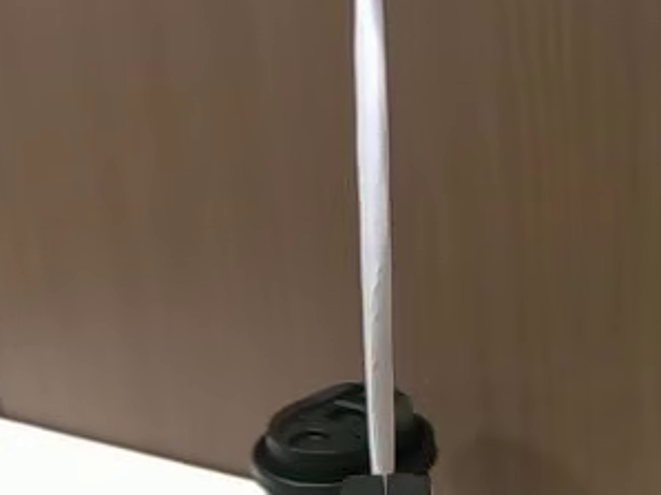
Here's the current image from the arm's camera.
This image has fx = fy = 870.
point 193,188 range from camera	0.520 m
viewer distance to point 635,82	0.378 m
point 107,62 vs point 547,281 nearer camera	point 547,281
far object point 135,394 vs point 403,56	point 135,394
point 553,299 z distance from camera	0.424 m
